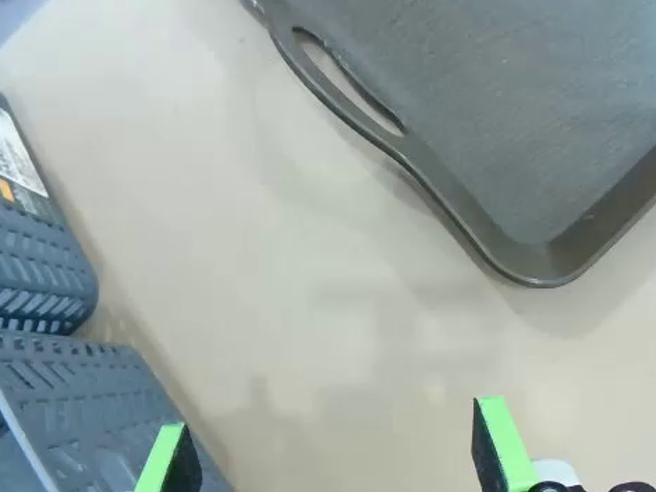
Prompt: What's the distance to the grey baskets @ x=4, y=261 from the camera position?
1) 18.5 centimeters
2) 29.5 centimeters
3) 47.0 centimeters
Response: 1

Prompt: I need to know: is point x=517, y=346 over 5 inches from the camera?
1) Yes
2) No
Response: 1

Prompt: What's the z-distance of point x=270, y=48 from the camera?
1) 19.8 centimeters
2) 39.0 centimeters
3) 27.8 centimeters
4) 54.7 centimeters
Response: 3

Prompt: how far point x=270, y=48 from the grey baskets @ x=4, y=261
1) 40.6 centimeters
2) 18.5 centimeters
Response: 2

